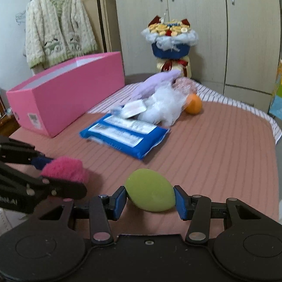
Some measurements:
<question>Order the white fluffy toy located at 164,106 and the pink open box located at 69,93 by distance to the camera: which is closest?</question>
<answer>the white fluffy toy</answer>
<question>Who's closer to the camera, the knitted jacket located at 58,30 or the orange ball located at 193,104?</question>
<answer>the orange ball</answer>
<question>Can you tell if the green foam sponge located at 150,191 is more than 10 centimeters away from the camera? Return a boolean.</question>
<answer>true</answer>
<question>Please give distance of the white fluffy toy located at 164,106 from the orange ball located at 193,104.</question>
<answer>about 6.6 centimeters</answer>
